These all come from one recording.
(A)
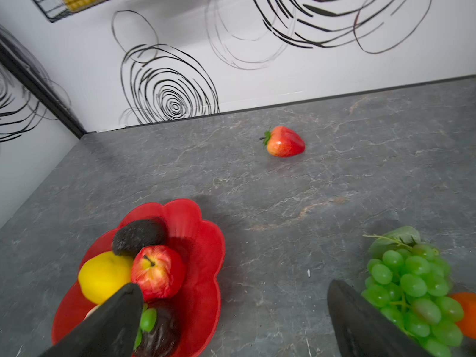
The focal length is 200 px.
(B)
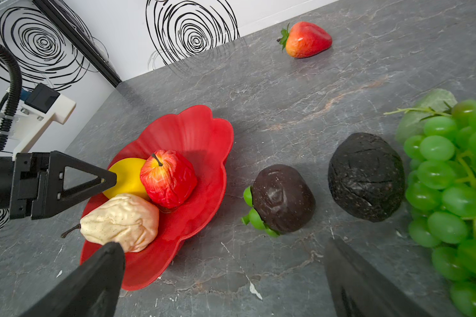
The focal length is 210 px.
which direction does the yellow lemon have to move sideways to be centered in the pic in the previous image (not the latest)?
Right.
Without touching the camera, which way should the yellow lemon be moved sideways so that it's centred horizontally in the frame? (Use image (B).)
Right.
